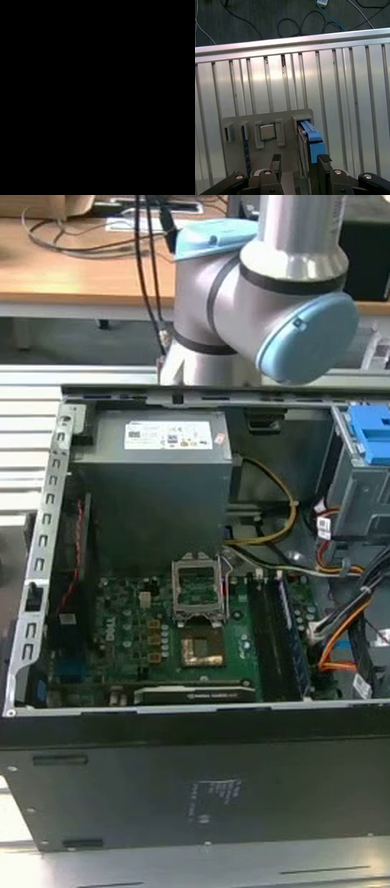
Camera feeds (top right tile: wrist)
Query: Which lies at the greater depth: the small square silver processor chip at <267, 131> or the disk at <311, 140>?
Result: The small square silver processor chip.
Query: teleop here, will the small square silver processor chip at <267, 131> fit between the pads at 7 cm open? (Y/N)
Result: Y.
